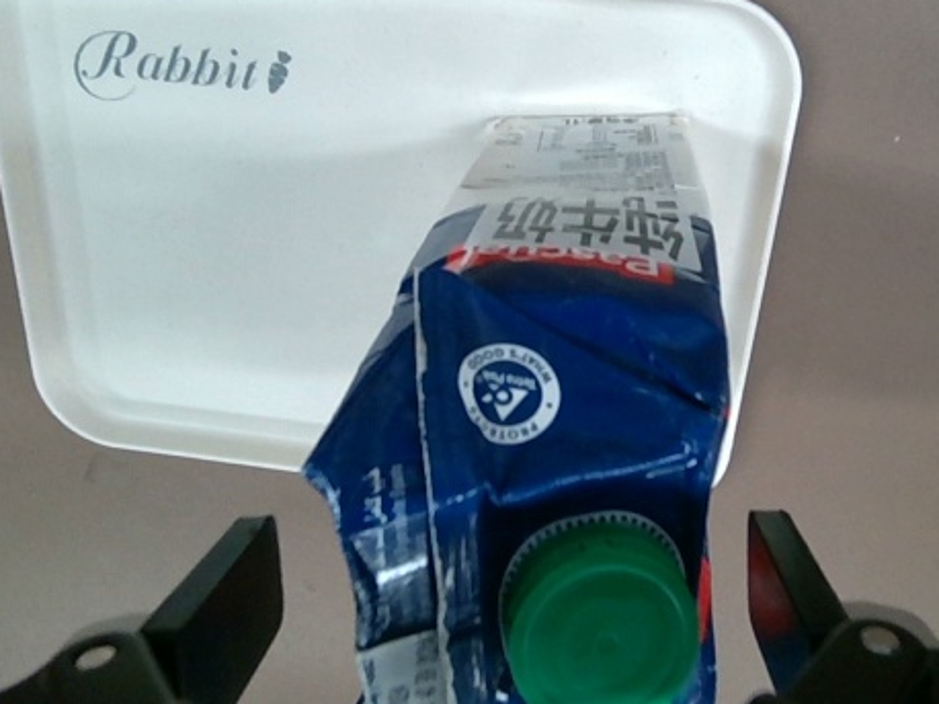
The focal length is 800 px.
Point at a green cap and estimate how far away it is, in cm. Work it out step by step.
Location: (599, 614)
Edges: (503, 623), (698, 623)
Apparent size = 698 - 503 = 195 px
Physical size ~ 2.8 cm
Distance from the camera = focal length * physical size / apparent size = 800 * 2.8 / 195 = 11.5 cm
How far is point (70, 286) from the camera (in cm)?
32.7
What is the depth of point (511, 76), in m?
0.286
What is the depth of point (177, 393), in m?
0.343
